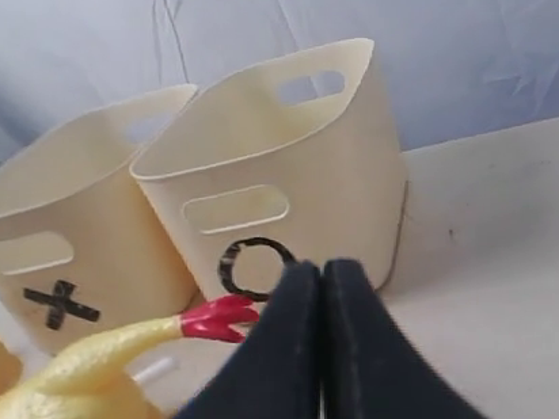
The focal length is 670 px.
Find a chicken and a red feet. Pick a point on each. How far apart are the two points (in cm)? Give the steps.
Chicken: at (78, 415), depth ≈ 38.5 cm
Red feet: at (210, 320), depth ≈ 37.8 cm
Offset in the image plane ≈ 9.5 cm
Depth offset = 38.5 - 37.8 = 0.7 cm
Distance = √(offset in the image plane² + depth offset²) = √(9.5² + 0.7²) = 9.5 cm
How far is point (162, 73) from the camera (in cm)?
91.7
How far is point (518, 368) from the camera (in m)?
0.394
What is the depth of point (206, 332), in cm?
37.6
